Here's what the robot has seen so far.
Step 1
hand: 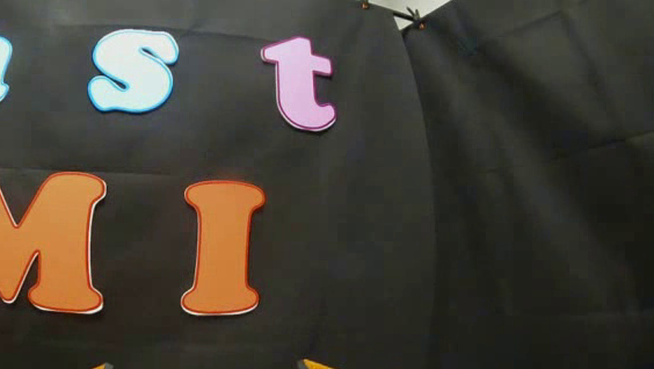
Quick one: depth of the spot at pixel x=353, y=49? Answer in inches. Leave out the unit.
44.0

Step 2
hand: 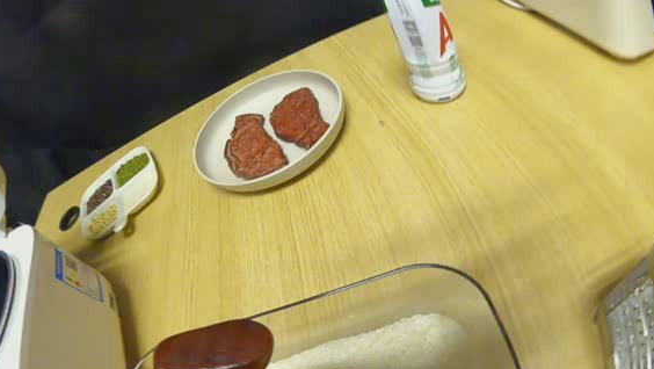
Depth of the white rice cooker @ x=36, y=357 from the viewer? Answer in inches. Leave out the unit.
6.9

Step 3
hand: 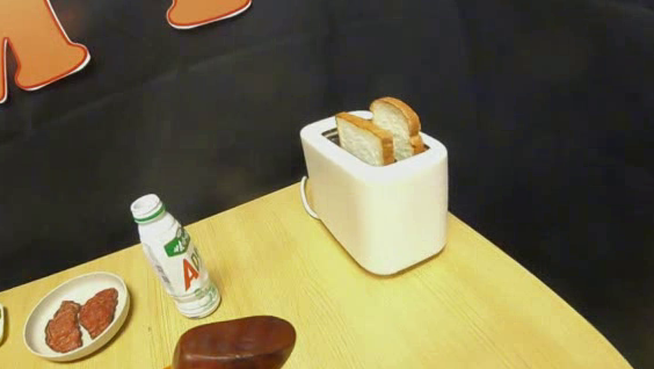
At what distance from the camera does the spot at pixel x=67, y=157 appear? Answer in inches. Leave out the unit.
23.2

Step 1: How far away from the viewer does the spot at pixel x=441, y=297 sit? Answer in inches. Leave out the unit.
37.7

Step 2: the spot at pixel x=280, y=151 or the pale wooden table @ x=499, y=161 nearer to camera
pale wooden table @ x=499, y=161

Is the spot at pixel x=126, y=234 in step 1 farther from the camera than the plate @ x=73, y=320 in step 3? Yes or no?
yes

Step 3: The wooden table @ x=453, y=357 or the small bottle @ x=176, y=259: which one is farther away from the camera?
small bottle

